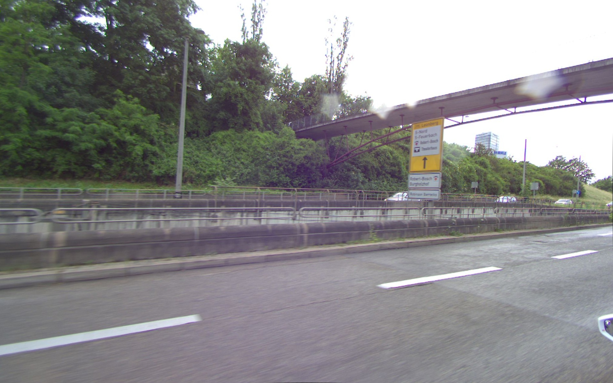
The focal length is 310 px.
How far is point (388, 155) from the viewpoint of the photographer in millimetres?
37432

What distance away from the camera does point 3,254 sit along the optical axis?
5283 mm

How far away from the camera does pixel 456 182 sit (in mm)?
46036

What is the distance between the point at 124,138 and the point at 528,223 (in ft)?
85.9

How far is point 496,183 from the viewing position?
5363 centimetres

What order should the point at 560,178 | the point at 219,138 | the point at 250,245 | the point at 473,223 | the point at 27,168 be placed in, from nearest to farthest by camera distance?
the point at 250,245
the point at 473,223
the point at 27,168
the point at 219,138
the point at 560,178

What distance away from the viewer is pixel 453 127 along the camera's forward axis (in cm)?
1180

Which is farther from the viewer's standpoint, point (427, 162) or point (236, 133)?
point (236, 133)

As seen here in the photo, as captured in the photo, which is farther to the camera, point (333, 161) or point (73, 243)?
point (333, 161)

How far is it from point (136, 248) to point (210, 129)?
2890cm

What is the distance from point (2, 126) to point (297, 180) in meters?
20.4

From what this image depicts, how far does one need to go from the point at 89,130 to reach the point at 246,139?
1224cm

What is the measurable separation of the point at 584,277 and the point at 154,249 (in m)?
8.58

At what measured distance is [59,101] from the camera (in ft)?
71.3

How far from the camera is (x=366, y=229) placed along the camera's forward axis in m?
9.72

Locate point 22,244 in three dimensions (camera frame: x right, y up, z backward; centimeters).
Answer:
(-492, -85, -540)

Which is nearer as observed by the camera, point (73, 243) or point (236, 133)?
point (73, 243)

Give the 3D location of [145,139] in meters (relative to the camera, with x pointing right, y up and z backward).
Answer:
(-12.35, 3.94, -23.81)

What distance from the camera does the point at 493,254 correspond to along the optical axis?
27.7 feet

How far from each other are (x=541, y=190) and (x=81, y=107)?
85.2 m

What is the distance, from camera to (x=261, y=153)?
95.1ft

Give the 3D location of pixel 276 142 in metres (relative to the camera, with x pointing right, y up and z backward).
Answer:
(-3.11, 4.77, -30.19)

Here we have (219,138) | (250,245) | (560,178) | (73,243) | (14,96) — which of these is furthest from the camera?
(560,178)
